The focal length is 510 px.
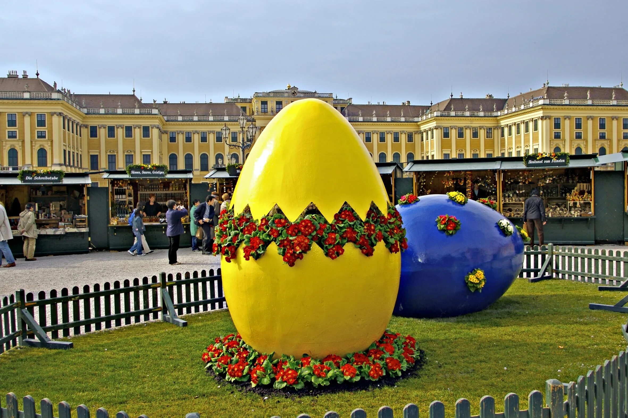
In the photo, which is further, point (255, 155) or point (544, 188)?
point (544, 188)

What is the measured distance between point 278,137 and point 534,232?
16514 mm

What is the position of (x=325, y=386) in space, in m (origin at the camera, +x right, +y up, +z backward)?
(0.12, -1.87, -5.36)

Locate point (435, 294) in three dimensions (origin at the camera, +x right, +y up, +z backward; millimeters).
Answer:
(1878, -1315, -7828)

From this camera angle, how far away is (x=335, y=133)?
18.5 feet

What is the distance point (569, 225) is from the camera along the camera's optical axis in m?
19.4

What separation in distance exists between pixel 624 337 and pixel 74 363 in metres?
7.34

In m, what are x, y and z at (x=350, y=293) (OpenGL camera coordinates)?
(0.37, -0.88, -5.27)

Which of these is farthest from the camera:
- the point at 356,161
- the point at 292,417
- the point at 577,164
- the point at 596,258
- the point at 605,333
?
the point at 577,164

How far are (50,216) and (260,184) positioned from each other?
18036 millimetres

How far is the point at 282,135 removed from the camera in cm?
565

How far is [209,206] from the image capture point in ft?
57.0

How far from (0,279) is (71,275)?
68.4 inches

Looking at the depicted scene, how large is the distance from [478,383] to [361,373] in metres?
1.26

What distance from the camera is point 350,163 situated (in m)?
5.57

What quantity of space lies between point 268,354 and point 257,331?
13.3 inches

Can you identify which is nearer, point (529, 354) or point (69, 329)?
point (529, 354)

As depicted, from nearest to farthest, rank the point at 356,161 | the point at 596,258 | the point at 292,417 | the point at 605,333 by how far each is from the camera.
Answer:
the point at 292,417, the point at 356,161, the point at 605,333, the point at 596,258

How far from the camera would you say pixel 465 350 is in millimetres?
6535

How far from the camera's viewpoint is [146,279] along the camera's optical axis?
29.1 feet

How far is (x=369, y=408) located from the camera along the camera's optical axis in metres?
4.86

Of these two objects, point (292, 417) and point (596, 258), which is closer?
point (292, 417)

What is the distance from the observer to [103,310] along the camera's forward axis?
952 centimetres
